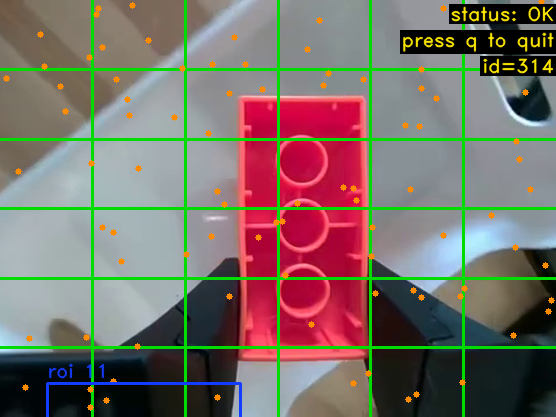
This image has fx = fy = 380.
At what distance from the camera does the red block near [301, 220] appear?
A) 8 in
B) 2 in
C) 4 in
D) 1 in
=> C
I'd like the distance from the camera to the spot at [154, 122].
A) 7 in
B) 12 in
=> A
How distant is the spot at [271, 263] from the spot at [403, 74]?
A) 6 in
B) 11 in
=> A
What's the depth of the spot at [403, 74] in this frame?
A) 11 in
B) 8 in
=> B
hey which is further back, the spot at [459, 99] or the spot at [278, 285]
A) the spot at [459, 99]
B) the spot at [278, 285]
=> A
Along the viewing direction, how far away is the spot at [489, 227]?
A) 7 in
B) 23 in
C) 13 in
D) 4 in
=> A
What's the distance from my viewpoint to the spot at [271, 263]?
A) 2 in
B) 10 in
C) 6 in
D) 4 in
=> D
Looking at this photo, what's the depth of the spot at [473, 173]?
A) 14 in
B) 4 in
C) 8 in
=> C
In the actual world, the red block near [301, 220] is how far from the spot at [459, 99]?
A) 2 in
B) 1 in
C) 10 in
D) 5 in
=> D
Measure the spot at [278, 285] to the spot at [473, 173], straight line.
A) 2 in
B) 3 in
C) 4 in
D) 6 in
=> D
